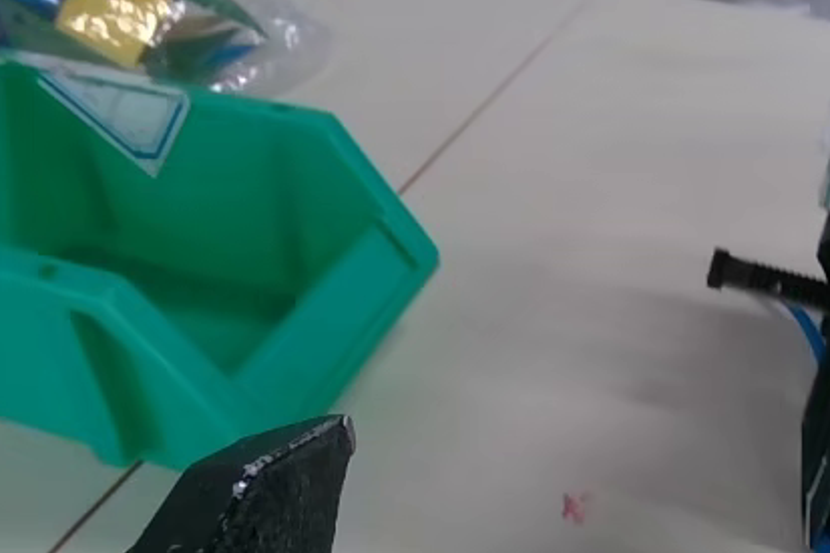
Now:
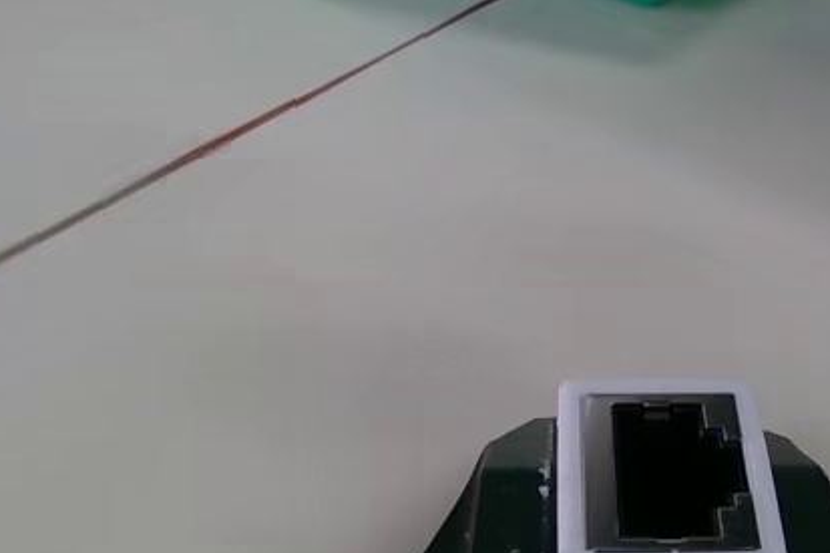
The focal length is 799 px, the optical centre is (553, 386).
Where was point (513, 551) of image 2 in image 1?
on the gripper
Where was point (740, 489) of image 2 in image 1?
on the gripper
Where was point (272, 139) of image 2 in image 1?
out of view
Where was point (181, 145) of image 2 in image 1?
out of view
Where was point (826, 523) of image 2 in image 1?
on the gripper
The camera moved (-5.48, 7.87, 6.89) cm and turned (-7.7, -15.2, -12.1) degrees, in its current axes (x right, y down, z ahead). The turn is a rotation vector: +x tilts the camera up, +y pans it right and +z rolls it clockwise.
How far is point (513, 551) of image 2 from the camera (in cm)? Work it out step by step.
Same point in image 1: it moves with the camera, so can't triangulate
Depth by eye ≈ 6.7 cm
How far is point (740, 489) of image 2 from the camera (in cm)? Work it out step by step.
Same point in image 1: it moves with the camera, so can't triangulate
Depth by eye ≈ 7.0 cm
